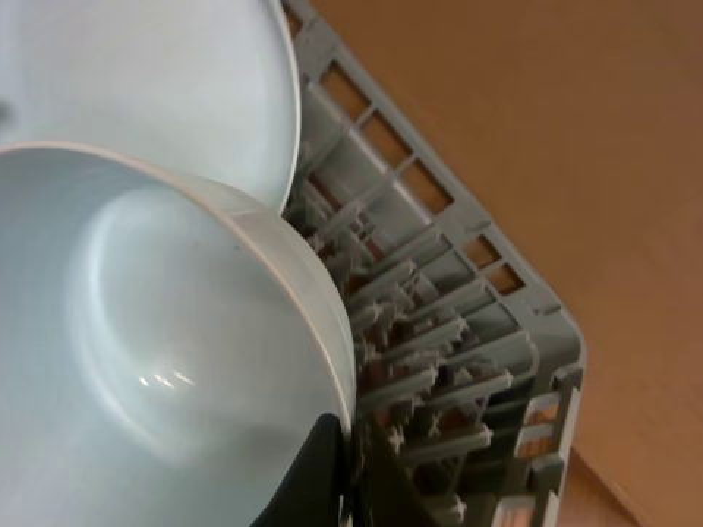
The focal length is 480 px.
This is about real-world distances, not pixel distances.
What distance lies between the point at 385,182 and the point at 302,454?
349mm

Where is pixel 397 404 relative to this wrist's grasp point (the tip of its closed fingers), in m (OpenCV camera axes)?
(0.035, 0.070, 0.257)

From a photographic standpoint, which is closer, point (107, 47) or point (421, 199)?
point (107, 47)

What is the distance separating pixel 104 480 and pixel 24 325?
0.166ft

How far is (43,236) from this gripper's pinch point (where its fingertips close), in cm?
9.9

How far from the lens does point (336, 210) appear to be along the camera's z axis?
1.399 feet

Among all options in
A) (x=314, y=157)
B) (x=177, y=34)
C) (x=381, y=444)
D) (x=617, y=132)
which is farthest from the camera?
(x=314, y=157)

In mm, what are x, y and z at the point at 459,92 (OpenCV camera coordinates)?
(81, -129, 360)

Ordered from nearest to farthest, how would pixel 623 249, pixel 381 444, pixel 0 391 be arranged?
pixel 381 444 → pixel 0 391 → pixel 623 249

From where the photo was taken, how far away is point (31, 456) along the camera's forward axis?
0.424 ft

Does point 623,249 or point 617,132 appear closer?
point 617,132

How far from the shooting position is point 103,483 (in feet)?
0.445

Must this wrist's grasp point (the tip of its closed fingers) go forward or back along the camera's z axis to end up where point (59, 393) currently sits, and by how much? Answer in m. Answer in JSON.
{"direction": "forward", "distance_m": 0.045}

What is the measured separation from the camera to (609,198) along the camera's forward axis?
13.72 inches

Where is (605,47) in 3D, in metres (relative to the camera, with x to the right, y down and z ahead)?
(0.162, -0.138, 0.303)

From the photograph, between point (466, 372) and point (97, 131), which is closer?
point (97, 131)

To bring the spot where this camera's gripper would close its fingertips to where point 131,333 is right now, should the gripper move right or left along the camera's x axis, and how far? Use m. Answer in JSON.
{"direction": "left", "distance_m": 0.069}

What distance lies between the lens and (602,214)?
14.02 inches

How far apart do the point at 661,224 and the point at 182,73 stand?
0.330 m

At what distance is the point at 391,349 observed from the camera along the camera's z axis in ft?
1.235

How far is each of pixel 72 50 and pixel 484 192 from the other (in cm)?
29.8

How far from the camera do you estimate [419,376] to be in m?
0.299

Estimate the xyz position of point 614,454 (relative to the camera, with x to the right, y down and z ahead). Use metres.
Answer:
(0.262, 0.191, 0.474)

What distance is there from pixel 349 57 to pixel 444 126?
0.311ft

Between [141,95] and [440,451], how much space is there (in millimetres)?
283

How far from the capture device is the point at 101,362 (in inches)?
5.85

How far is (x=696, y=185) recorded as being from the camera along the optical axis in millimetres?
319
